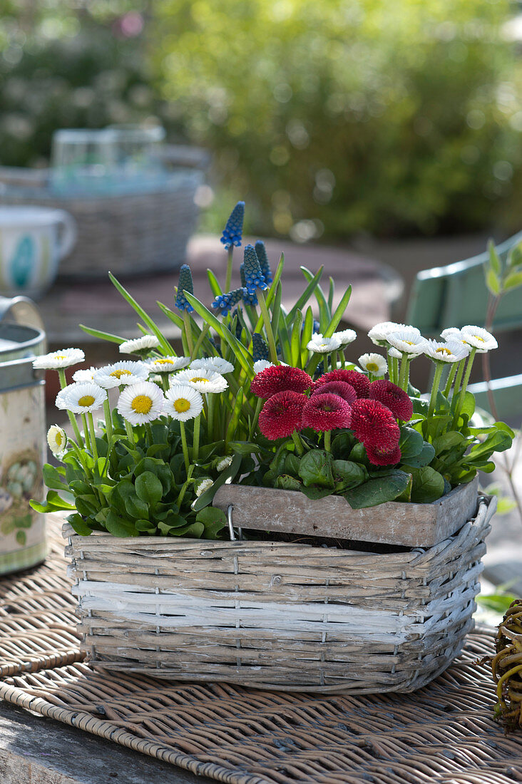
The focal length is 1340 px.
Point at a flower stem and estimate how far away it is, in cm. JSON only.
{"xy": [464, 388], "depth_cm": 92.2}
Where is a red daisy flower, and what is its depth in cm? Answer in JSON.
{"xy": [279, 380], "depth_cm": 86.3}
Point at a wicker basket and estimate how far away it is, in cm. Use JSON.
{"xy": [277, 611], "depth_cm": 88.5}
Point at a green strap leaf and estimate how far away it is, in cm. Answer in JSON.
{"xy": [224, 335], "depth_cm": 89.8}
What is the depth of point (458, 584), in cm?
91.0
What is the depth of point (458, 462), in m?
0.903
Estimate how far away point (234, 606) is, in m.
0.892
